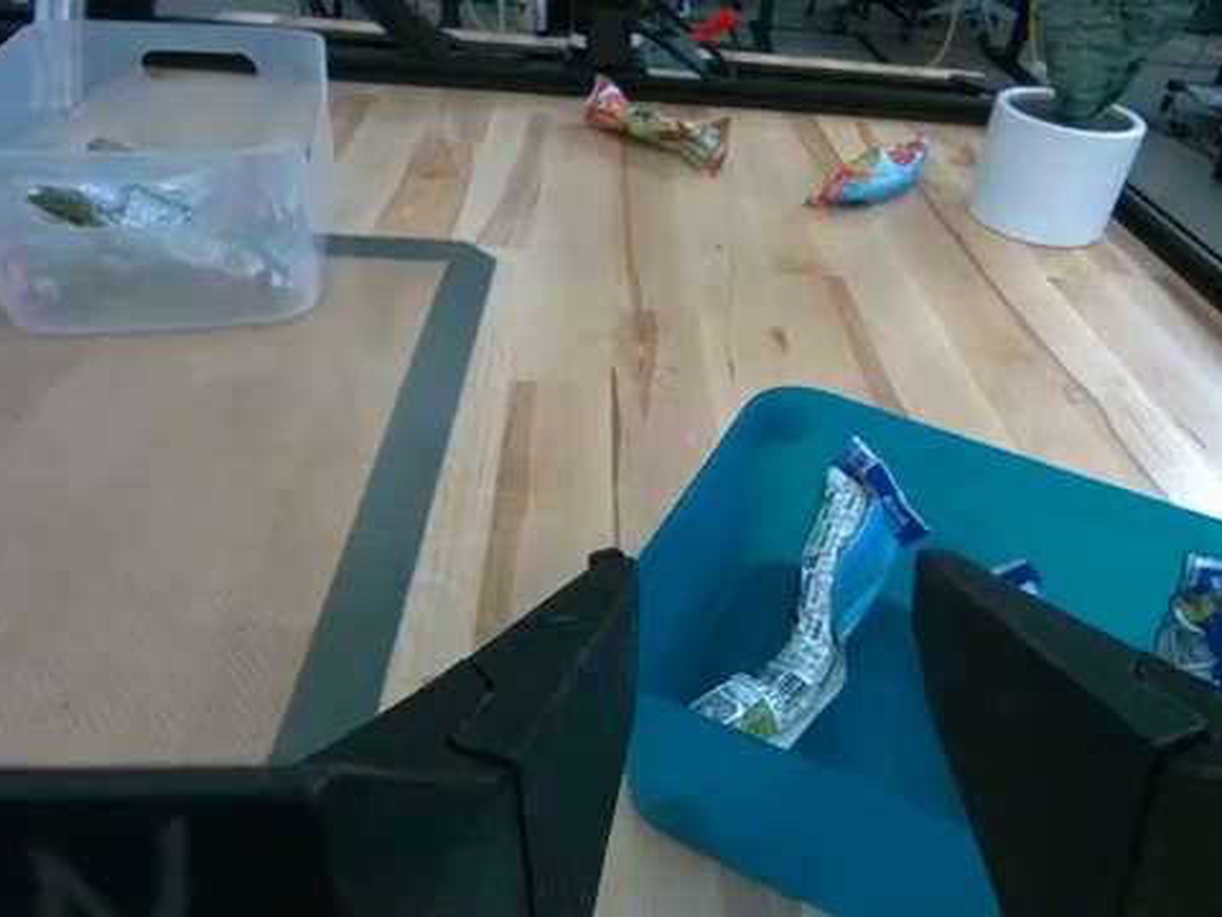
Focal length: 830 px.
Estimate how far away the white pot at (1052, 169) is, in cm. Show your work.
True size ~ 8.9 cm
Edges: (983, 150), (1120, 187)
Apparent size = sqrt((1120 - 983)**2 + (187 - 150)**2) = 142 px
Distance from the camera = focal length * true size / apparent size = 830 * 8.9 / 142 = 52.0 cm
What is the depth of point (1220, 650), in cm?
21.1
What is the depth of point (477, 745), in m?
0.060
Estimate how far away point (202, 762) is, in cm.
21.7
